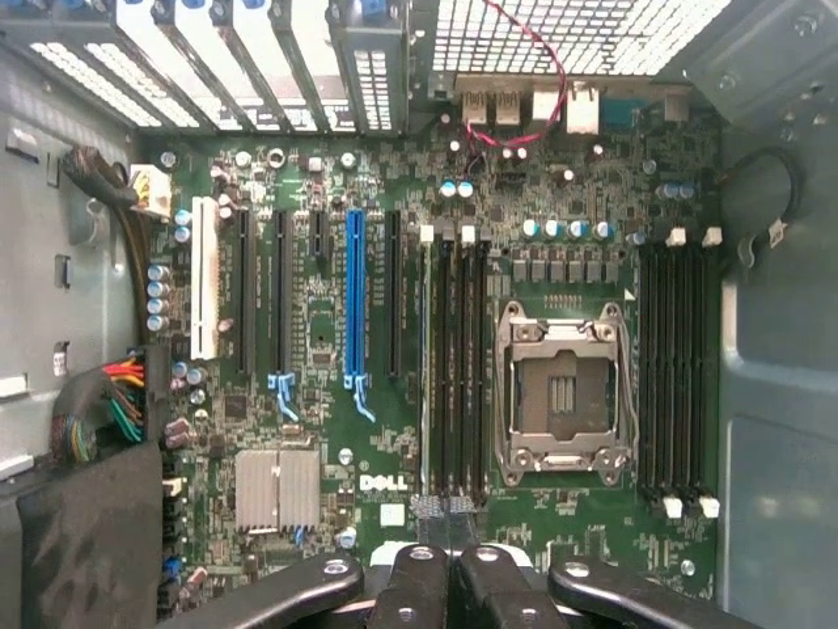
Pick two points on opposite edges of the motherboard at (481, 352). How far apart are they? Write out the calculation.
Real span ≈ 30.6 cm
Opposite edges: (173, 356), (716, 349)
Span in pixels = sqrt((716 - 173)^2 + (356 - 349)^2) = 543 px
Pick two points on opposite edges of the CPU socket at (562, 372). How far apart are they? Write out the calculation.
Real span ≈ 8.4 cm
Opposite edges: (562, 320), (562, 471)
Span in pixels = 471 - 320 = 151 px
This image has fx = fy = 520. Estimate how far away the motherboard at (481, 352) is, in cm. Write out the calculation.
Depth = focal length * real span / span in pixels = 520 * 30.6 / 543 = 29.3 cm
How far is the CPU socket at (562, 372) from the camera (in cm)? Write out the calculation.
Depth = focal length * real span / span in pixels = 520 * 8.4 / 151 = 28.9 cm
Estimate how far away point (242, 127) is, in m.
0.280
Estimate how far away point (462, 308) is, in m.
0.289
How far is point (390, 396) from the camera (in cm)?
29.0
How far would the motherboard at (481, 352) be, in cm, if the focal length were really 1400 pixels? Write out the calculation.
Depth = focal length * real span / span in pixels = 1400 * 30.6 / 543 = 78.9 cm
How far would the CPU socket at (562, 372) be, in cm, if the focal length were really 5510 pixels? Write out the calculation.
Depth = focal length * real span / span in pixels = 5510 * 8.4 / 151 = 306.5 cm
